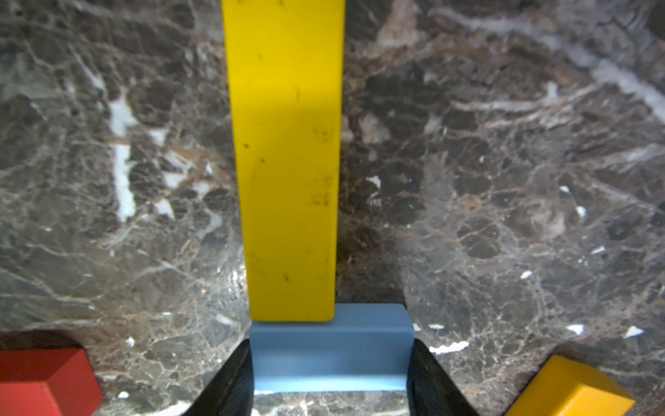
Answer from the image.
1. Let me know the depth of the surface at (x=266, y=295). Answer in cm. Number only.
7.9
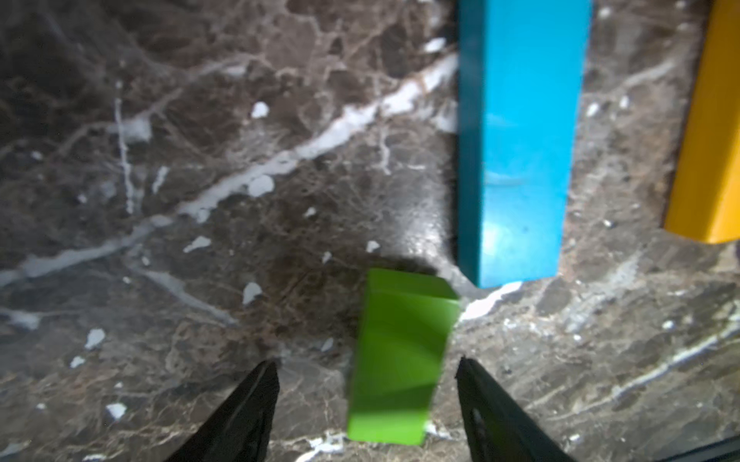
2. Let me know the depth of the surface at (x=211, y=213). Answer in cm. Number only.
8.2
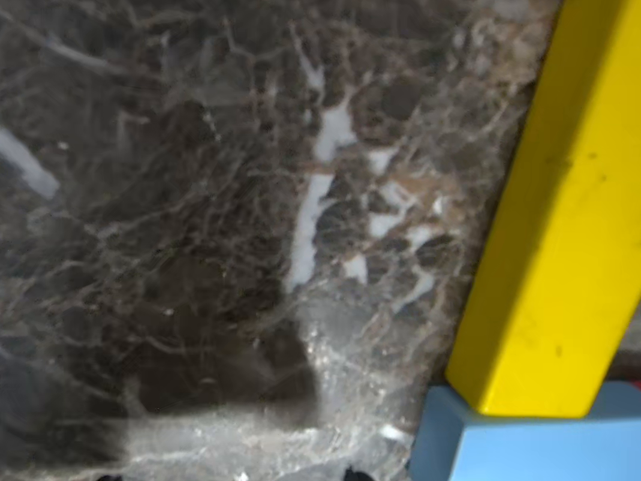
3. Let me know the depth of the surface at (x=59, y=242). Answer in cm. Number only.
7.2
